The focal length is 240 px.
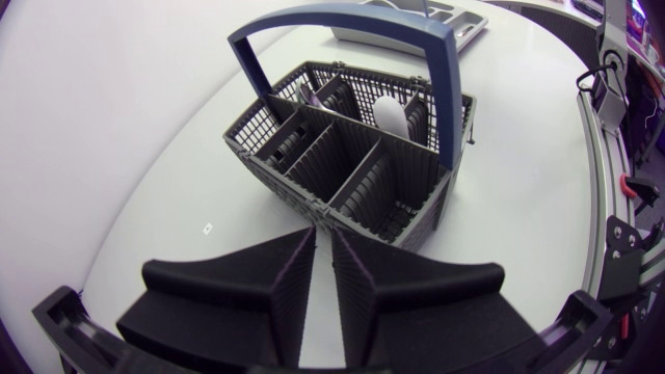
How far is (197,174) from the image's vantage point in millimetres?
428

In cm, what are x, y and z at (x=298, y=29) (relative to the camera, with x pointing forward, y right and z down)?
(73.9, -8.6, -50.3)

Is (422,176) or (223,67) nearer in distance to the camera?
(422,176)

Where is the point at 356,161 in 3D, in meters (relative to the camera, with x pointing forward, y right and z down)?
(0.235, 0.034, -0.008)

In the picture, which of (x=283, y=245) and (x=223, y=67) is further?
(x=223, y=67)

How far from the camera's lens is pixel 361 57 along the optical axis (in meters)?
0.48

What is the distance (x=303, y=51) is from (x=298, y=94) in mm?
430

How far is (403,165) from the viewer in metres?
0.19

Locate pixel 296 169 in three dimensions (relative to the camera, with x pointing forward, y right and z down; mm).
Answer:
(200, -22, 0)

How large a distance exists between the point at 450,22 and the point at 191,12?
685mm

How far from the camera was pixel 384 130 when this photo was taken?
0.18 meters

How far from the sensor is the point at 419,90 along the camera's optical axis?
206 millimetres

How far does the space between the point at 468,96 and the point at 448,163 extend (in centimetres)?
8.0

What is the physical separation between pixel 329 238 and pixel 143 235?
1.360ft

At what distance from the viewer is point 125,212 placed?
1.534 ft

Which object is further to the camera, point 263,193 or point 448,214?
point 263,193

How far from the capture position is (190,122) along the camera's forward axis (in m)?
0.59

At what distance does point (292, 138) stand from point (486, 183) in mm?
235

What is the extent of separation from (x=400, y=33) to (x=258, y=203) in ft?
0.97

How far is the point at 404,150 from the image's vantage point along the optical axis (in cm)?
17.1

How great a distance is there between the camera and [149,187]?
0.48 m

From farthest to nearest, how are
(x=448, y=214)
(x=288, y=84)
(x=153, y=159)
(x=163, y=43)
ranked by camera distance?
(x=153, y=159)
(x=163, y=43)
(x=288, y=84)
(x=448, y=214)

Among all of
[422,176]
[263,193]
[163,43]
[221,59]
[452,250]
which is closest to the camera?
[422,176]
